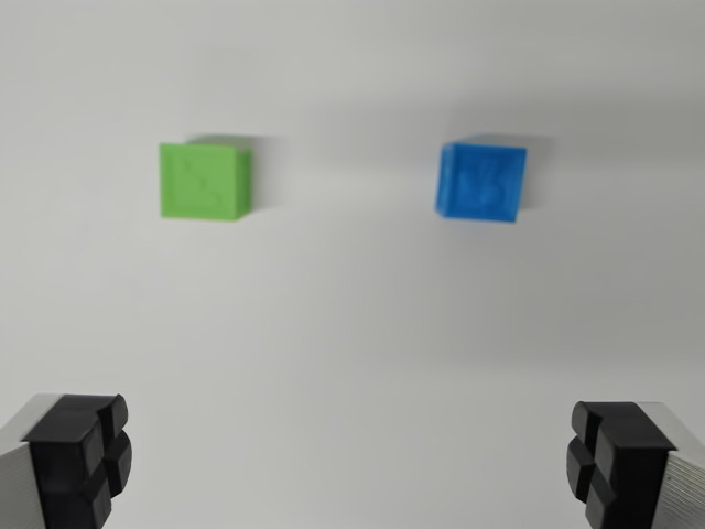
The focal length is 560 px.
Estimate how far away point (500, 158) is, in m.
0.408
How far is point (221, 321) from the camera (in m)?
0.479
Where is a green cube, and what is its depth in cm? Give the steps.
Location: (203, 182)
Endpoints: (160, 182), (251, 182)
Apparent size = 251 − 160 = 91 px
Physical size ≈ 7.0 cm
Distance from the camera = focal length × physical size ÷ apparent size = 560 × 7.0 ÷ 91 = 43.1 cm
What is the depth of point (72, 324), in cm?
48.0
